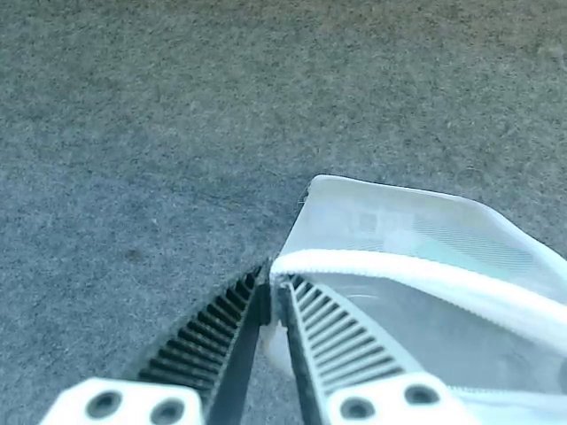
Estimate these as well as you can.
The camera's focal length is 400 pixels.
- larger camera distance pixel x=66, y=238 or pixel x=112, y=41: pixel x=112, y=41
